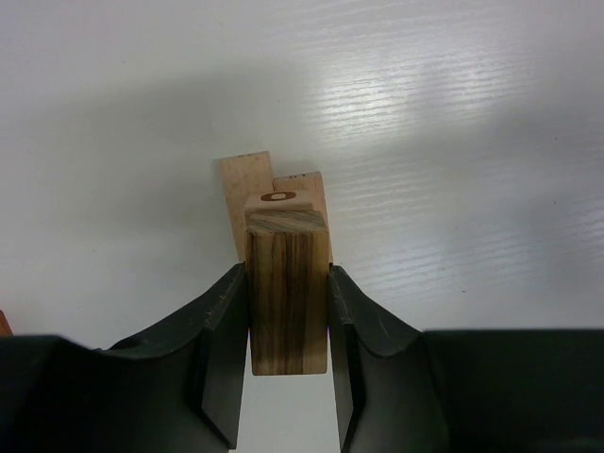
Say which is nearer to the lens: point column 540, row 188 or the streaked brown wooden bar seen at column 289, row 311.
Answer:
the streaked brown wooden bar seen at column 289, row 311
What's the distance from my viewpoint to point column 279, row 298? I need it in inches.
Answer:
~5.3 in
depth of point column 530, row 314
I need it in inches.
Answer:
~8.9 in
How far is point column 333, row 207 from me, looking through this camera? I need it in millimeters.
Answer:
~201 mm
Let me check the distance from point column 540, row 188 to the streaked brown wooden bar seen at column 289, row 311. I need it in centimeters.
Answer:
~15.9 cm
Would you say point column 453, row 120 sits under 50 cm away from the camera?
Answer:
yes
